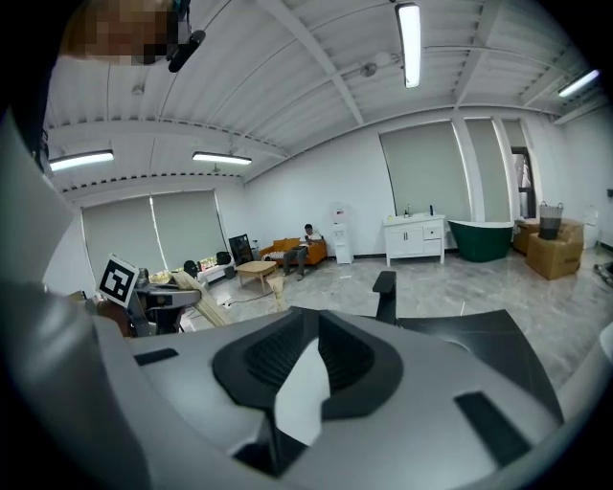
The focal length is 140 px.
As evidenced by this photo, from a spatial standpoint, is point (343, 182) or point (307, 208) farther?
point (307, 208)

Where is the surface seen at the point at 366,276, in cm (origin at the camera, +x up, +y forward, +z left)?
(-57.0, 227.5, -91.4)

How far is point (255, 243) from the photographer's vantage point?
4.566 metres

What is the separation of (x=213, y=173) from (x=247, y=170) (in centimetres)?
103.4

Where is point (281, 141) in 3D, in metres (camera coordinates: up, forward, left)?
(2.223, 2.788, 0.661)

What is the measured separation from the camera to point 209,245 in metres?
3.608

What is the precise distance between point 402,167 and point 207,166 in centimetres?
434.7

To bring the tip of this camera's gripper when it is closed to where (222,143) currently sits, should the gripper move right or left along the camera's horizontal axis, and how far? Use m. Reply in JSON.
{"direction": "left", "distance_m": 1.471}

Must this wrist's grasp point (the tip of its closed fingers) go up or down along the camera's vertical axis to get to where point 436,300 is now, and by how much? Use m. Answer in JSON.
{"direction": "down", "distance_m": 0.602}

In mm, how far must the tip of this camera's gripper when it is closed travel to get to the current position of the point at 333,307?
1761

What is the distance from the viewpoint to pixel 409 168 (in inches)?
88.47

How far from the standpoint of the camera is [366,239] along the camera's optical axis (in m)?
2.965

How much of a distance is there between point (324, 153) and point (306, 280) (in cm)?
275.3

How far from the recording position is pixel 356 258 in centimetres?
315.6

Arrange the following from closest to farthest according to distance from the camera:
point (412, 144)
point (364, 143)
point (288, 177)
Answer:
point (412, 144) < point (364, 143) < point (288, 177)

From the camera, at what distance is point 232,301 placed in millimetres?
2252

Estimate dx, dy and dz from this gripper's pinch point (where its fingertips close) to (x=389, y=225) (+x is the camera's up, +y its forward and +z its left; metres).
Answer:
(0.323, 2.113, -1.301)

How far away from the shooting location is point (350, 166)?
2.760m

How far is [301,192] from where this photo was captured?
136.94 inches

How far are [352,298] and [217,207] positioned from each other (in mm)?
4193

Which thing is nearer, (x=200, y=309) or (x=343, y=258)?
(x=200, y=309)

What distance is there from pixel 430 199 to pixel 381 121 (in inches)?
70.85

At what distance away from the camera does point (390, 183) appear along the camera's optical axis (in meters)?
2.476

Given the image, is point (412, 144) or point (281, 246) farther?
point (281, 246)

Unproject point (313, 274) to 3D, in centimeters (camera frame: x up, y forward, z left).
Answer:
(-65.0, 284.2, -5.3)

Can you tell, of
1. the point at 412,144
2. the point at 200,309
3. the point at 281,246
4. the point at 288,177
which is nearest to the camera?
the point at 200,309

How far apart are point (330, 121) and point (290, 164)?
147.2 cm
